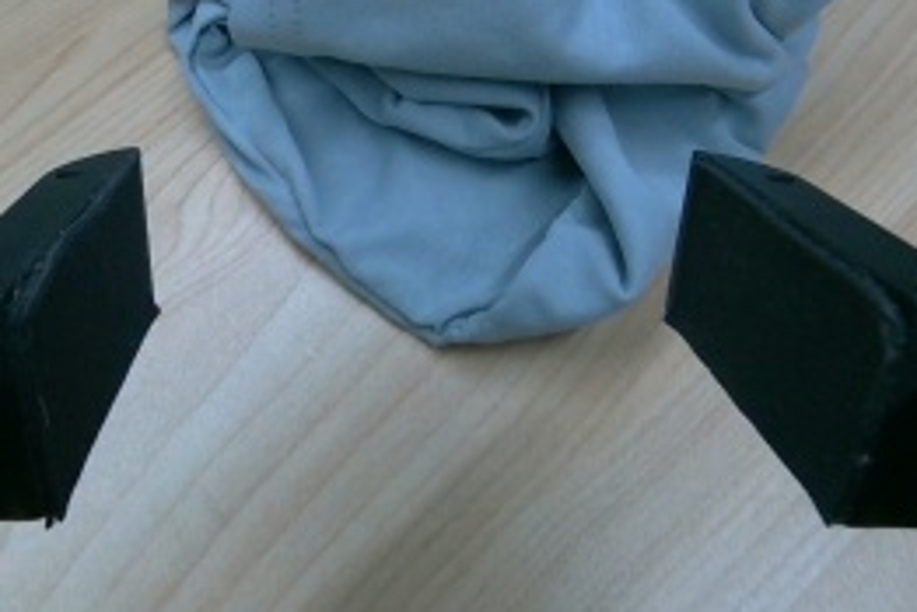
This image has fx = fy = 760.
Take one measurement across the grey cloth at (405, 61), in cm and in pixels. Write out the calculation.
Physical size ≈ 15.5 cm
Edges: (183, 61), (806, 61)
Apparent size = 806 - 183 = 623 px
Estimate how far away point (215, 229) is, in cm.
19.1
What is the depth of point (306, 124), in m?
0.20
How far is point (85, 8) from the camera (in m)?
0.24
